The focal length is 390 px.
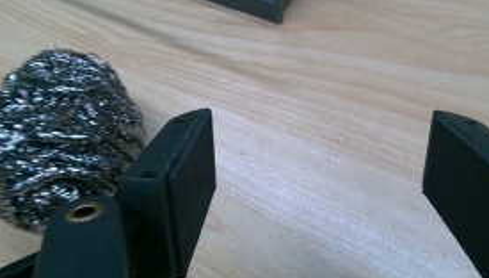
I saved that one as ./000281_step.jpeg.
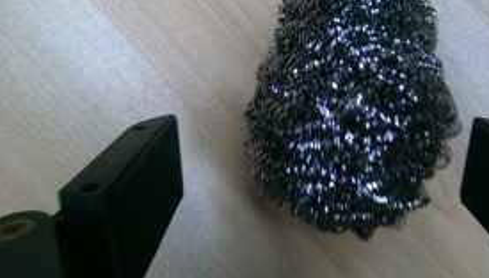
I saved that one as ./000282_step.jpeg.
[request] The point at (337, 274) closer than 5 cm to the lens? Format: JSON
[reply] {"estimate": false}
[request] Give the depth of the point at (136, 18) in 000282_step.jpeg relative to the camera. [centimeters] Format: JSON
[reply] {"estimate_cm": 12.8}
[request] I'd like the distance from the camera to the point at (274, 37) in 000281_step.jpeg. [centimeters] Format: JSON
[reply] {"estimate_cm": 20.4}
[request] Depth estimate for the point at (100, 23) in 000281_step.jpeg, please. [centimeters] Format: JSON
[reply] {"estimate_cm": 22.5}
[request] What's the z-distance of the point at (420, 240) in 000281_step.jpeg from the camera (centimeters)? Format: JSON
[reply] {"estimate_cm": 13.2}
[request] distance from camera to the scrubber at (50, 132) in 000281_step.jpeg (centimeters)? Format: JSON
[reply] {"estimate_cm": 11.6}
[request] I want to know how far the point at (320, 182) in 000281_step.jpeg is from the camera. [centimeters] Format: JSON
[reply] {"estimate_cm": 15.0}
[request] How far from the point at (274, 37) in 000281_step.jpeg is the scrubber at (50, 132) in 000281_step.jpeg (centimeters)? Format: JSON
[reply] {"estimate_cm": 12.4}
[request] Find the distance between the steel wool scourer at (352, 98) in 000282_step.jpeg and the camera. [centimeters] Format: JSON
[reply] {"estimate_cm": 7.6}
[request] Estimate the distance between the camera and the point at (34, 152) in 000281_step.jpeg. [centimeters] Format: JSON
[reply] {"estimate_cm": 11.6}
